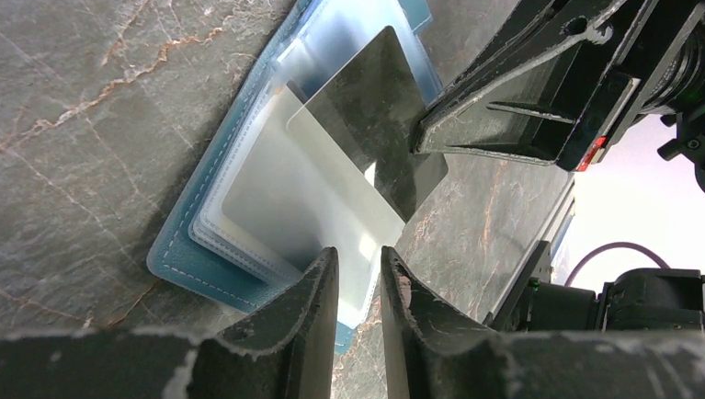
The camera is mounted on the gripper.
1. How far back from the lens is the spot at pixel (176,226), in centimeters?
Roughly 11 centimeters.
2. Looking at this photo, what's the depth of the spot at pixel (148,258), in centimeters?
11 centimeters from the camera.
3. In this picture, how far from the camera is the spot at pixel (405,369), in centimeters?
I'd say 7 centimeters.
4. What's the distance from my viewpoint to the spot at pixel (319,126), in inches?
Somewhere near 6 inches.
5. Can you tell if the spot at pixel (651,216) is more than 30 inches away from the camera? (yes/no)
No.
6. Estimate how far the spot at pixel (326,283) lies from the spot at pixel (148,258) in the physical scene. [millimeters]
Close to 49 millimeters.
